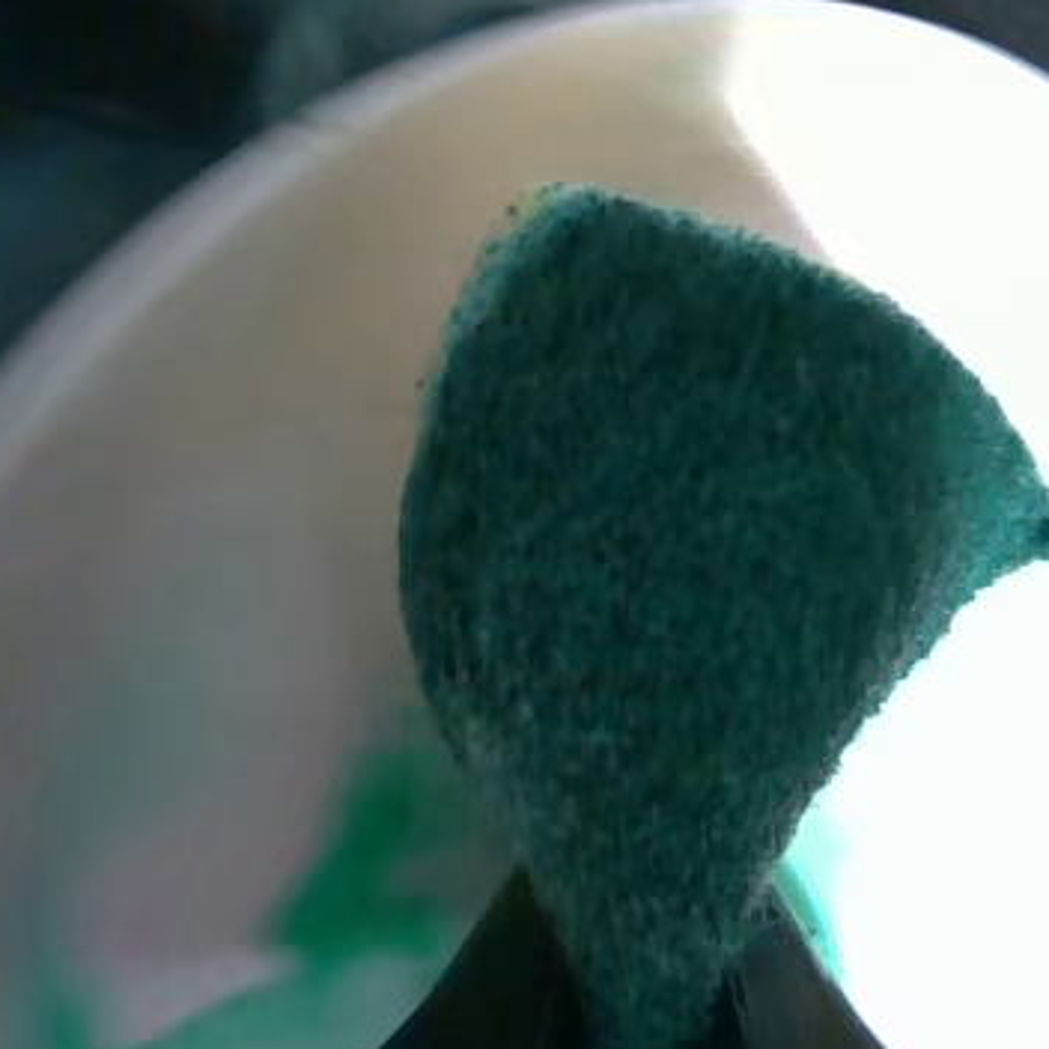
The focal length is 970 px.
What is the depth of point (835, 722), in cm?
7.2
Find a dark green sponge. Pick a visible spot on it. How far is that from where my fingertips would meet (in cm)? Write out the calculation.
Where the fingertips would meet: at (627, 872), depth: about 9.5 cm
Dark green sponge: at (725, 493), depth: about 7.2 cm
Ahead = object depth - fingertip depth = 7.2 - 9.5 = -2.3 cm
Right of the fingertips: about 0.8 cm
Down from the fingertips: about -3.6 cm
Total distance = sqrt(ahead^2 + right^2 + down^2) = sqrt((-2.3)^2 + 0.8^2 + (-3.6)^2) = 4.3 cm
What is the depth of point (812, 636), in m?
0.072
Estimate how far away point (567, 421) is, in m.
0.073
